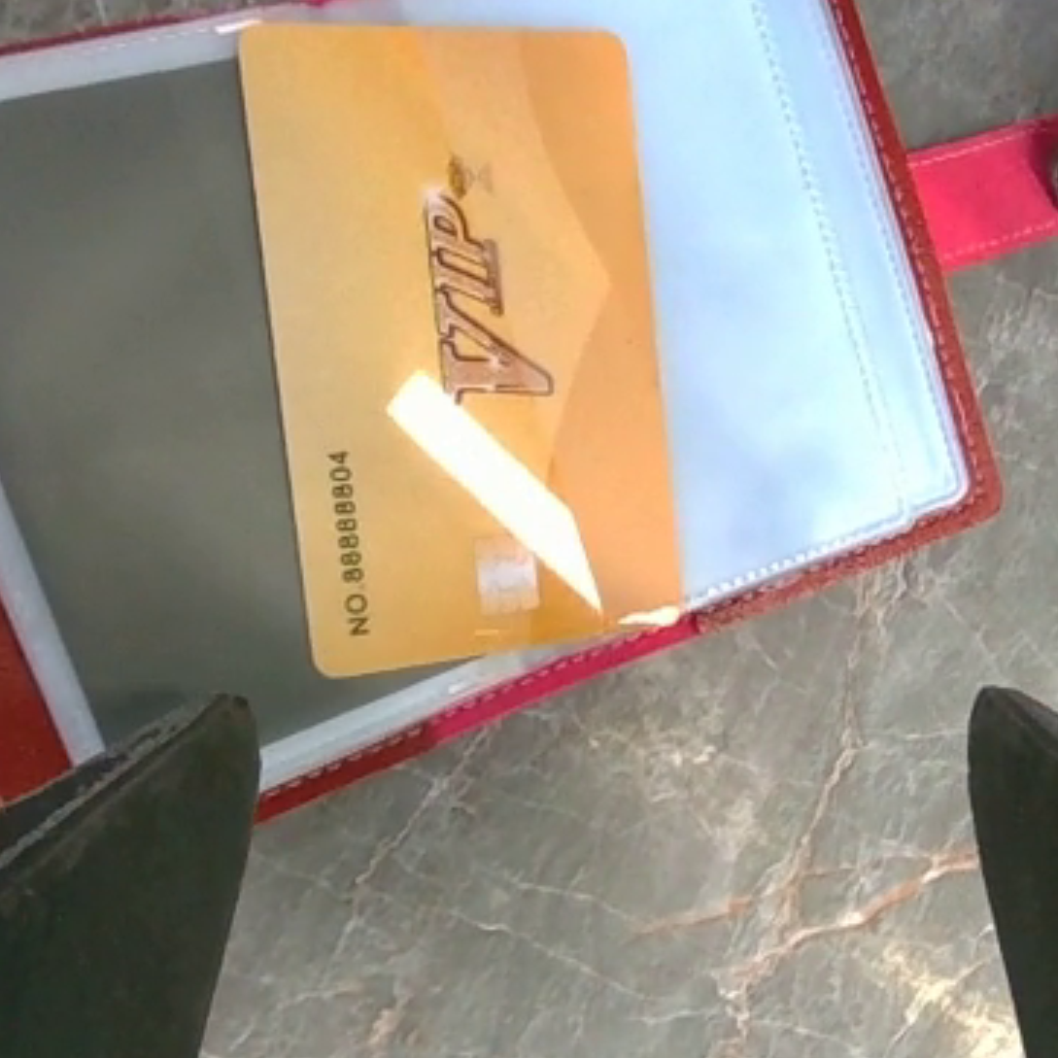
- longest side of the orange-tan credit card (centimeters): 8.4
- gripper opening for the orange-tan credit card (centimeters): 5.3
- the orange-tan credit card depth (centimeters): 17.1
